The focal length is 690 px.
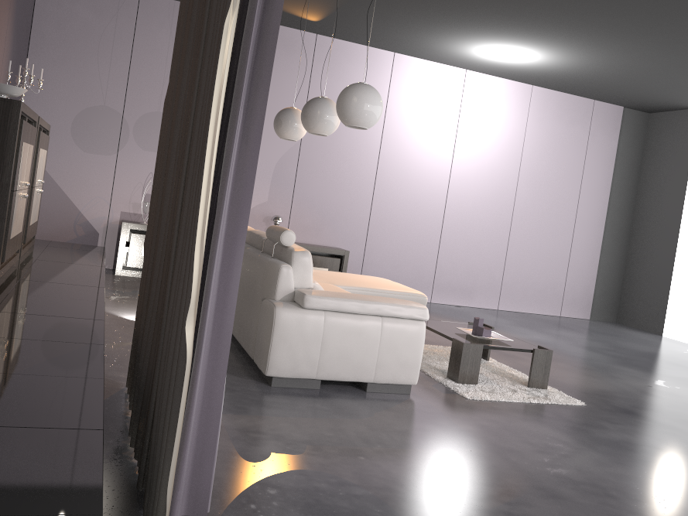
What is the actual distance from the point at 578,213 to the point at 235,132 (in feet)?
26.8

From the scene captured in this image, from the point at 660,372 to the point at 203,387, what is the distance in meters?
5.25

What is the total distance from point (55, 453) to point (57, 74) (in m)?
6.22

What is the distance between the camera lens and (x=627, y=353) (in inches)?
275

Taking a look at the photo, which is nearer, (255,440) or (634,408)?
(255,440)

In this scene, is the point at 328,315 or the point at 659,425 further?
the point at 659,425

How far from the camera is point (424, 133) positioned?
8.49 m

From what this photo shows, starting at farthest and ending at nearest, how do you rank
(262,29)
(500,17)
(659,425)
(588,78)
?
1. (588,78)
2. (500,17)
3. (659,425)
4. (262,29)

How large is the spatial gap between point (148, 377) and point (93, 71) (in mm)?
5596

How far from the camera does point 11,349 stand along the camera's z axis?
105 inches

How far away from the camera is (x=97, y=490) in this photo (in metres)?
1.61

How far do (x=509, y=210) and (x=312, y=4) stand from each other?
3886 mm

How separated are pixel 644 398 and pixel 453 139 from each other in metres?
4.49

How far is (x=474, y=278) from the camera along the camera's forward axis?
8.95m

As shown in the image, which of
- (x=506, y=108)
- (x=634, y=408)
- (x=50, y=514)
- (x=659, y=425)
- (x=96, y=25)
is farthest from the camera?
(x=506, y=108)

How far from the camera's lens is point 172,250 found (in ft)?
7.32

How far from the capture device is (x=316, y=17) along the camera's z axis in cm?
718

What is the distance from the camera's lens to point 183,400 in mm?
1618

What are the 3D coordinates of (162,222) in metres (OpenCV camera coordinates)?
(-0.71, -0.14, 2.67)

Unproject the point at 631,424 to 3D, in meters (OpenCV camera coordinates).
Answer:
(1.73, 1.00, 4.18)

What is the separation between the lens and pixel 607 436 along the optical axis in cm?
384

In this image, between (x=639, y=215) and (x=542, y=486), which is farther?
(x=639, y=215)

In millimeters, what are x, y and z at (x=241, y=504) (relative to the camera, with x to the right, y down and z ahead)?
(-344, 822, 2334)
